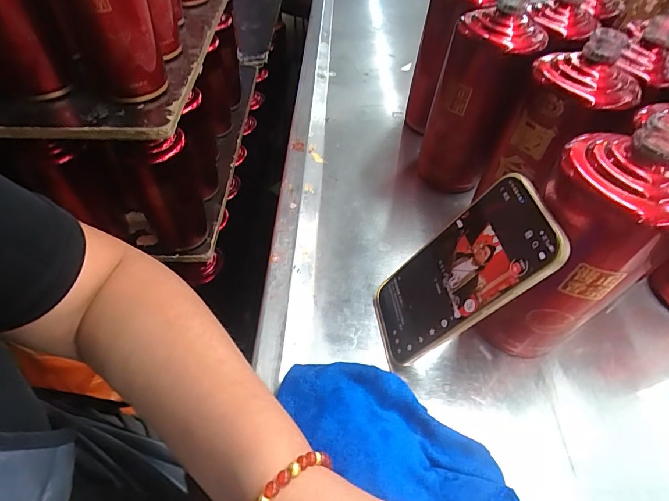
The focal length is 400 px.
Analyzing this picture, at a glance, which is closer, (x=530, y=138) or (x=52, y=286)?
(x=52, y=286)

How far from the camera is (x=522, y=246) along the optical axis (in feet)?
0.826

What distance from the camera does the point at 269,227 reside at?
0.837 m

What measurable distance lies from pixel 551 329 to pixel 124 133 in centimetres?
43.7

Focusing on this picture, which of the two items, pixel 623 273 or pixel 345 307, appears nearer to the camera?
pixel 623 273

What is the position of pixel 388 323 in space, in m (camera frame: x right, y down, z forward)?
(0.046, 0.062, 0.344)

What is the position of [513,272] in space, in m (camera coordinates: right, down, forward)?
(0.112, 0.014, 0.252)

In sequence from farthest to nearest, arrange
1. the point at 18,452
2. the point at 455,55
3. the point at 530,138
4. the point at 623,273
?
the point at 455,55 → the point at 530,138 → the point at 623,273 → the point at 18,452

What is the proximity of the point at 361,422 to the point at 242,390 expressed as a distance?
0.292ft

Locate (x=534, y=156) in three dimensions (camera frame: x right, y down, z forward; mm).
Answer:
(165, -78, 332)

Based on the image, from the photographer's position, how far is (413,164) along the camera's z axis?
1.616ft

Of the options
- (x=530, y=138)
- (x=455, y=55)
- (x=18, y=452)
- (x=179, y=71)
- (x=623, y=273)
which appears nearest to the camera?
(x=18, y=452)

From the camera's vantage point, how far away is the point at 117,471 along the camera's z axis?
0.321 m

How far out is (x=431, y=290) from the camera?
0.312m

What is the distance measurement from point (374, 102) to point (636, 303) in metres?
1.145

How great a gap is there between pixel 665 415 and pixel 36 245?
459 mm

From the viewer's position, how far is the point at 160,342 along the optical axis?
0.245 meters

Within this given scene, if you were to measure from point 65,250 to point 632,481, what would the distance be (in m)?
0.413

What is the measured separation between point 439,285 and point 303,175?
23.5 centimetres

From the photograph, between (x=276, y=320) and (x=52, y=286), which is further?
(x=276, y=320)

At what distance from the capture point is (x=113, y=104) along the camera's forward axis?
1.411 ft

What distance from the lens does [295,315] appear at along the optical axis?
1.152 ft

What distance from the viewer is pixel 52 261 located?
0.245 meters
